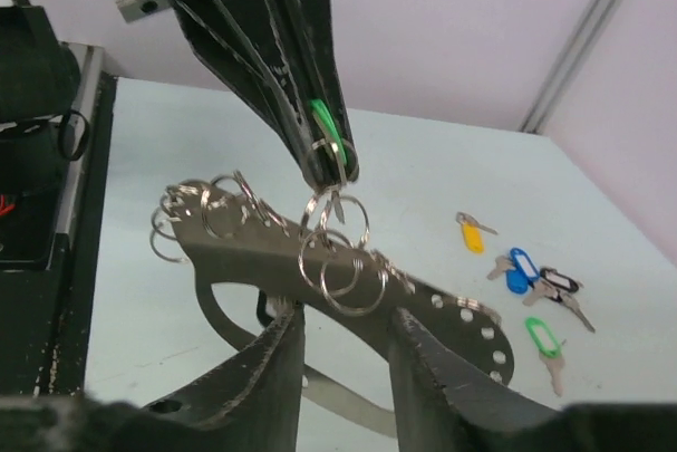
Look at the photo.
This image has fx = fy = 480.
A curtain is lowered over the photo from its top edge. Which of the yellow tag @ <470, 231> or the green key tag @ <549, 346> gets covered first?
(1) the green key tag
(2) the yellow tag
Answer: (2) the yellow tag
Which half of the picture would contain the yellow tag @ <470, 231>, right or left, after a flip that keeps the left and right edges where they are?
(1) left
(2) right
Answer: (2) right
